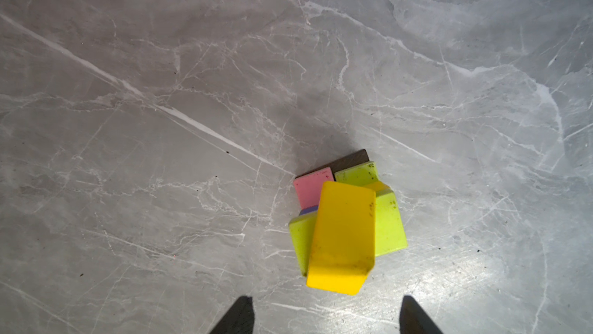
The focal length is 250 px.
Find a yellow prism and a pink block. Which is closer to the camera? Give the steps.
Yellow prism: pixel (341, 263), depth ≈ 11.0 cm
Pink block: pixel (309, 183), depth ≈ 17.8 cm
Comparison: 11.0 < 17.8
Closer to the camera: yellow prism
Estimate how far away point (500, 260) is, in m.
0.23
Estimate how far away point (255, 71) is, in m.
0.22
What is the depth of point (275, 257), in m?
0.23
